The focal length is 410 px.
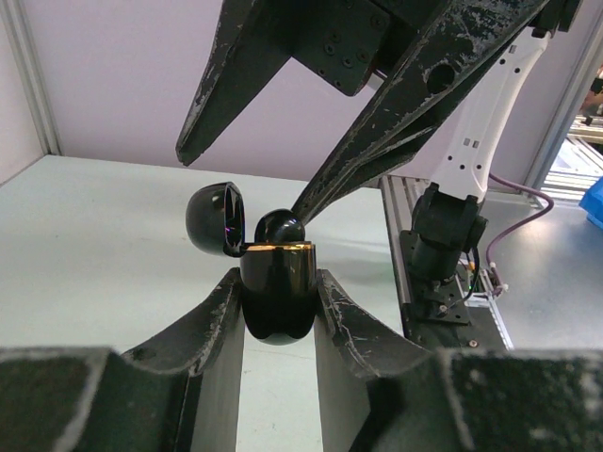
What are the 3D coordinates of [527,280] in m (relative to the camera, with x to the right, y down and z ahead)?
(0.339, 0.082, 0.618)

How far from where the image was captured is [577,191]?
0.876 meters

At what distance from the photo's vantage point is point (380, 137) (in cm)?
13.7

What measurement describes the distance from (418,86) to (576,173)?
1011 mm

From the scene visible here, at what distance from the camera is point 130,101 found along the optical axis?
0.809 m

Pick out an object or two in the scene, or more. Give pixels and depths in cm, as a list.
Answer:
- black charging case (279, 301): 11.1 cm
- black earbud (279, 228): 11.7 cm

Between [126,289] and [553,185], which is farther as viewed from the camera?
[553,185]

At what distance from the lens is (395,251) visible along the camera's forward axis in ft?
2.140

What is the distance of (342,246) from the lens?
2.153 feet

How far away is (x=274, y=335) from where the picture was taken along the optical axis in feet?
0.372

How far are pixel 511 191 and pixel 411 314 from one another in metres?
0.457

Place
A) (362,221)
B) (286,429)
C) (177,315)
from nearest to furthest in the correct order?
(286,429) → (177,315) → (362,221)

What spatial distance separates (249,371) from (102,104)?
0.654 metres

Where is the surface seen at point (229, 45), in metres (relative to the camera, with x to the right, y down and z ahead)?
(-0.026, -0.065, 0.145)

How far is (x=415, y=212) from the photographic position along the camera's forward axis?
1.790 ft

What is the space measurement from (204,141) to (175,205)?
22.71 inches

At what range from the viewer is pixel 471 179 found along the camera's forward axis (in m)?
0.489

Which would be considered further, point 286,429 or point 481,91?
point 481,91
